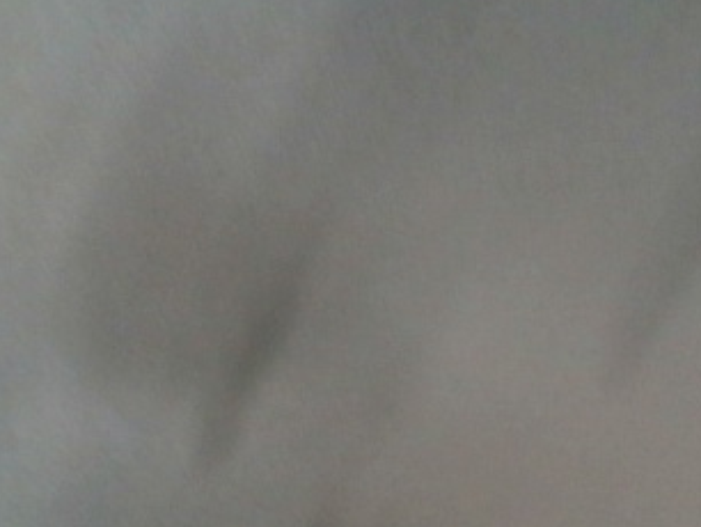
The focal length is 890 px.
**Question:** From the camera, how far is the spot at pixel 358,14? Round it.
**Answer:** Roughly 0.19 metres.

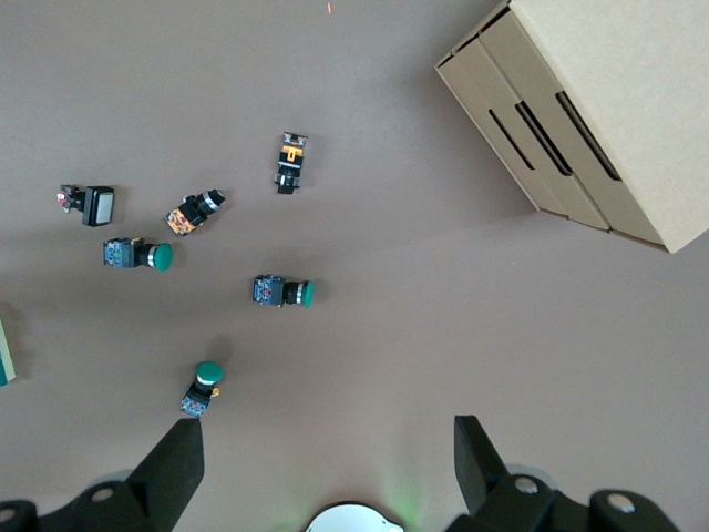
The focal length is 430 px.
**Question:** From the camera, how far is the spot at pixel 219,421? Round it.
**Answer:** Roughly 0.67 metres.

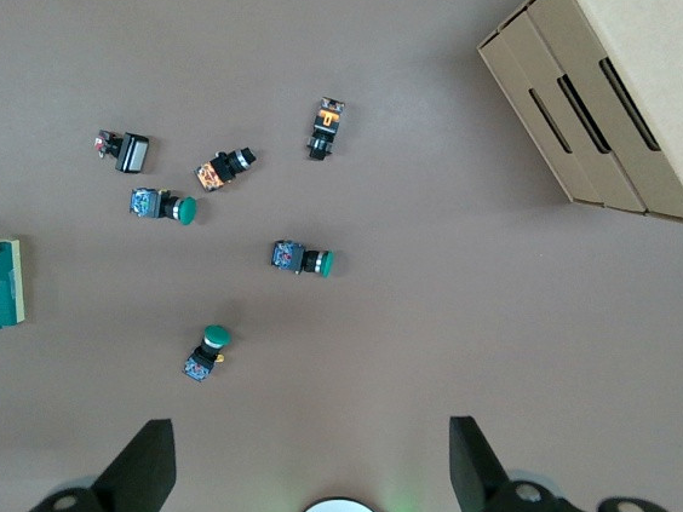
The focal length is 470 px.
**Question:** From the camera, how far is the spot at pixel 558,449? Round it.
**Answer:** Roughly 0.71 metres.

